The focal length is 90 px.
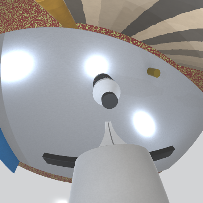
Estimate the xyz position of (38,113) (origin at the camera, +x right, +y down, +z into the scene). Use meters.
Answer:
(-0.268, 0.052, 0.333)

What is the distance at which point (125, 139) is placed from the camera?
428mm

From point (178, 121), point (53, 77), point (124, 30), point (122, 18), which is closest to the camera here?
point (53, 77)

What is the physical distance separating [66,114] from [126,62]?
0.29 meters

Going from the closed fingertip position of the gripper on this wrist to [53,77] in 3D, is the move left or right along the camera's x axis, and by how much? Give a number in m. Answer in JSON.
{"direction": "left", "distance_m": 0.171}

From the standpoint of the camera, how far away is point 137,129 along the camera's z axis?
40.6 centimetres

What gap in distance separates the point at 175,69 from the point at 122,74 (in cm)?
25.0

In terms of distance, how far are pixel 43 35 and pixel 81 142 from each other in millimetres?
478

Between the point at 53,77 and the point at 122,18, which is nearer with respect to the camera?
the point at 53,77

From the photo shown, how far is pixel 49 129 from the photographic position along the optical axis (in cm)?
37.3

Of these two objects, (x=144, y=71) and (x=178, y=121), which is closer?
(x=144, y=71)

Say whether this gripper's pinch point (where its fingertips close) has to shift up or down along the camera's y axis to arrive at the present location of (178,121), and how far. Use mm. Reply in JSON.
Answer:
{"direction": "down", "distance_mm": 94}

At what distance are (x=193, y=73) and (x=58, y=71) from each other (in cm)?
224.9

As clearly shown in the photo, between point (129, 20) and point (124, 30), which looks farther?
point (124, 30)

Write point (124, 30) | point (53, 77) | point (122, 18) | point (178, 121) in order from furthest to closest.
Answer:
point (124, 30)
point (122, 18)
point (178, 121)
point (53, 77)

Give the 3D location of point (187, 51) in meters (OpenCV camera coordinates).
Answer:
(0.863, -0.498, 0.558)

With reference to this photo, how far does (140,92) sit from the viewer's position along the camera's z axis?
32.9 centimetres

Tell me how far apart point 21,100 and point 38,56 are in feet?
0.68

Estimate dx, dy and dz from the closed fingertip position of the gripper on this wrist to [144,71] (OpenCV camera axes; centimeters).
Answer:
(14.3, -13.6, 17.4)

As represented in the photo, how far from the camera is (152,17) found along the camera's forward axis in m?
0.38

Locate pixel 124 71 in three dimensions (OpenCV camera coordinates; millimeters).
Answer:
(75, -99, 292)

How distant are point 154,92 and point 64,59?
1.156 feet

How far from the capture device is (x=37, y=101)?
31.0 centimetres

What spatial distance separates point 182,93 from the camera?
13.65 inches

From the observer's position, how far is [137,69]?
0.954ft

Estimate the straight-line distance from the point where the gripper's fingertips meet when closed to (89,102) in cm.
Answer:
21.6

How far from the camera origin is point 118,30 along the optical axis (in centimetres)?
85.0
